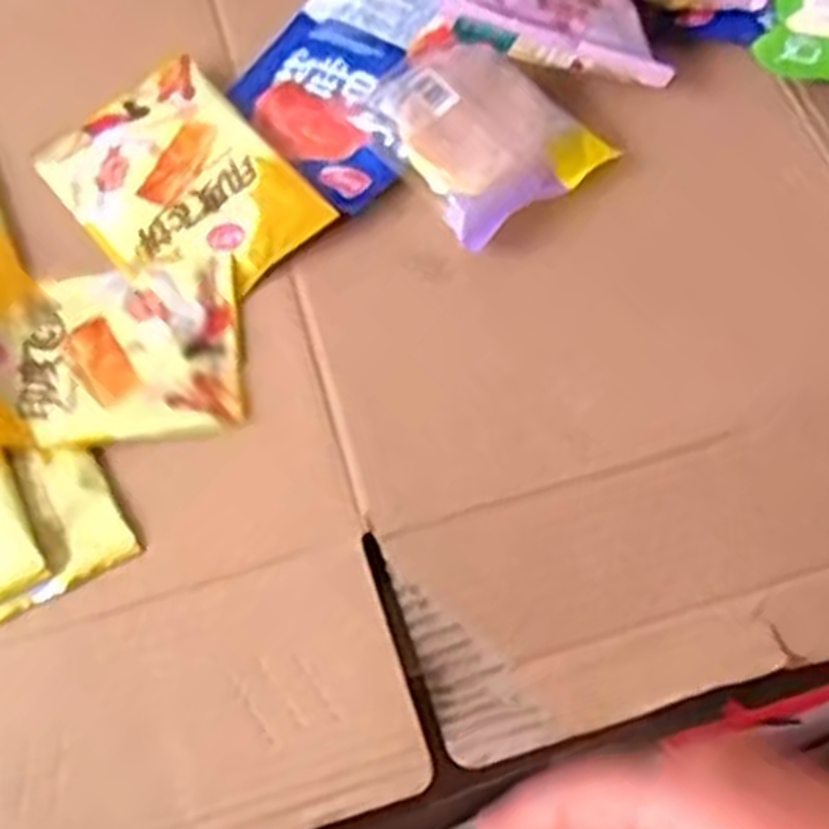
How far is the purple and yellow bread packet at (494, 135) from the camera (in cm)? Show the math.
Opposite edges: (429, 49), (543, 201)
Actual size ≈ 9.7 cm
Apparent size = √((543 − 429)² + (201 − 49)²) = 190 px
Focal length ≈ 1110 px
Distance = focal length × actual size ÷ apparent size = 1110 × 9.7 ÷ 190 = 56.7 cm
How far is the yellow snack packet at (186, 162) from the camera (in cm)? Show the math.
Opposite edges: (110, 103), (262, 282)
Actual size ≈ 12.1 cm
Apparent size = √((262 − 110)² + (282 − 103)²) = 235 px
Distance = focal length × actual size ÷ apparent size = 1110 × 12.1 ÷ 235 = 57.2 cm
